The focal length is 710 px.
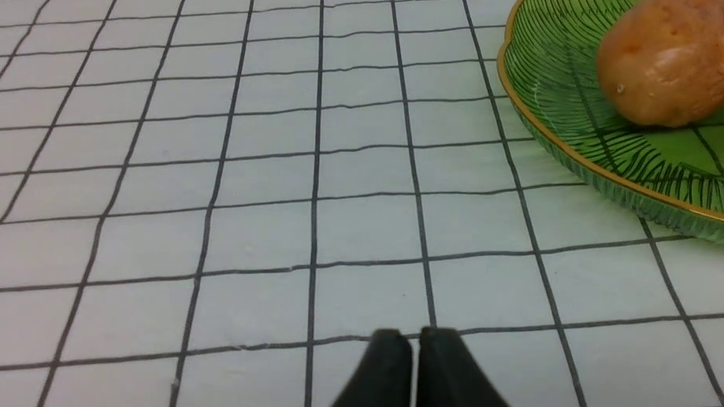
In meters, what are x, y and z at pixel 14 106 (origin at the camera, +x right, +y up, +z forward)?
(-0.192, 0.054, 0.406)

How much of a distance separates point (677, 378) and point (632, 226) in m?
0.078

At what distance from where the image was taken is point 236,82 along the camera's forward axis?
413 mm

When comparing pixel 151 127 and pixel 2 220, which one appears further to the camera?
pixel 151 127

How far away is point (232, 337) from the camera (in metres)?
0.279

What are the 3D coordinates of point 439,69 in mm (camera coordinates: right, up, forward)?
(46, 78, 414)

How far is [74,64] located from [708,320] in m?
0.371

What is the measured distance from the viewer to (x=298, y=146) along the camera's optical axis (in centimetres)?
36.5

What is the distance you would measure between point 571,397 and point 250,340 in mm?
122

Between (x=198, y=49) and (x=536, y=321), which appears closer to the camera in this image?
(x=536, y=321)

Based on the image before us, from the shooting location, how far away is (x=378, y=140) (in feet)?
1.198

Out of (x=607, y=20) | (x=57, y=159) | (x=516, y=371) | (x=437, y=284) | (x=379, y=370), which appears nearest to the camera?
(x=379, y=370)

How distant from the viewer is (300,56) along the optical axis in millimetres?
431

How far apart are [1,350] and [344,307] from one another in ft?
0.432

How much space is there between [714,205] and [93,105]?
324 mm

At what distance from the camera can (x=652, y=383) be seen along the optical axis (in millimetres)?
254

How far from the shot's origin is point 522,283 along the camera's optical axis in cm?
29.1

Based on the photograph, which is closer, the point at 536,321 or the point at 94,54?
the point at 536,321

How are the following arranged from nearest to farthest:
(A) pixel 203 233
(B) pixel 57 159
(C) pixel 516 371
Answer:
(C) pixel 516 371 → (A) pixel 203 233 → (B) pixel 57 159

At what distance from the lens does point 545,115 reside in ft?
1.180

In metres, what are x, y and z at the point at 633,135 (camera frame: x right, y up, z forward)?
(0.136, 0.034, 0.351)

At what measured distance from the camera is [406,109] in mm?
384
